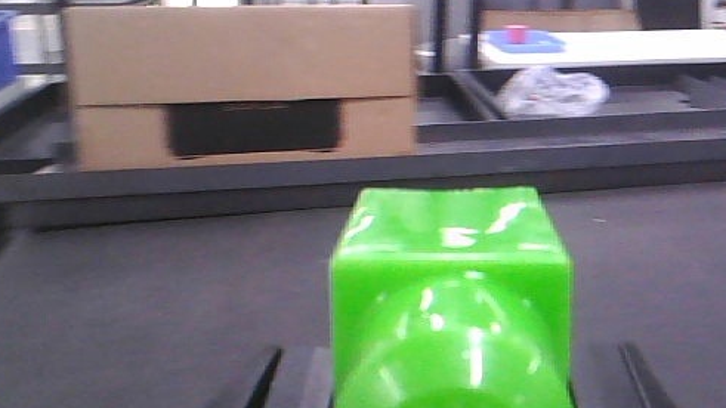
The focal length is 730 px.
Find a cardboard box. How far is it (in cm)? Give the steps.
Location: (176, 86)
Endpoints: (70, 89), (413, 74)
Span in pixels = sqrt((413 - 70)**2 + (89 - 74)**2) = 343 px
Physical span ~ 44.0 cm
Depth = focal length * physical span / span in pixels = 730 * 44.0 / 343 = 93.6 cm
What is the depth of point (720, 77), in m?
2.111
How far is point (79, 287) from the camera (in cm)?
85.7
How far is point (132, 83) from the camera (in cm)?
94.9
